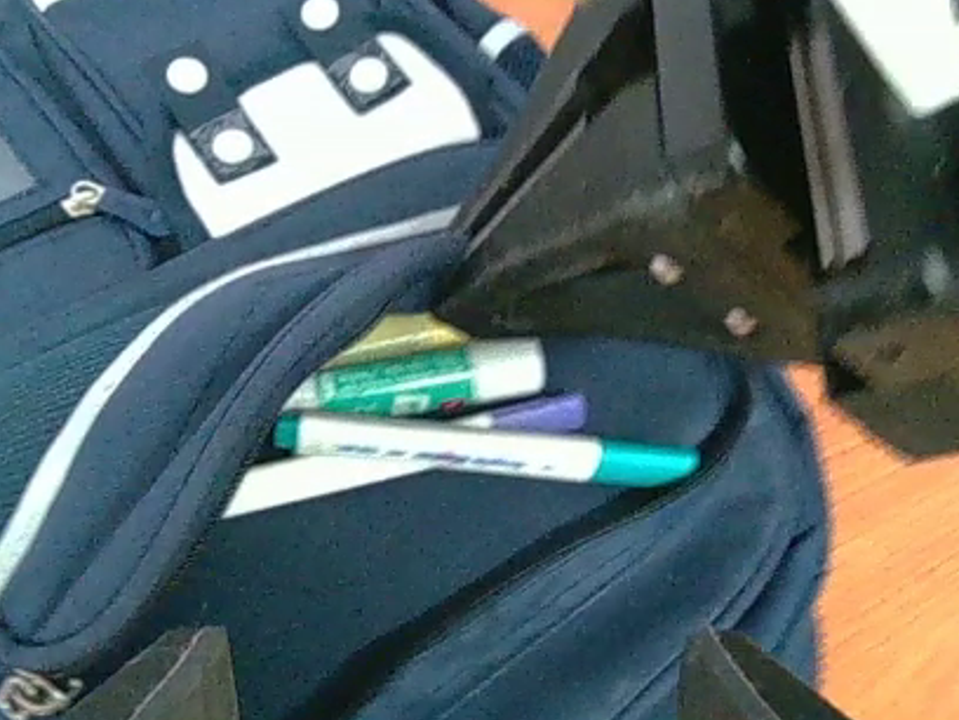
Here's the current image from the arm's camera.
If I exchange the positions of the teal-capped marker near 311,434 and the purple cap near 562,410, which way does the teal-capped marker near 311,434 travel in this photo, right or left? Right
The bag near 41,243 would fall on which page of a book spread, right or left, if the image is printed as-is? Left
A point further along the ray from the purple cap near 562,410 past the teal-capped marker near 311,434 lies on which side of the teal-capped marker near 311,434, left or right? Left
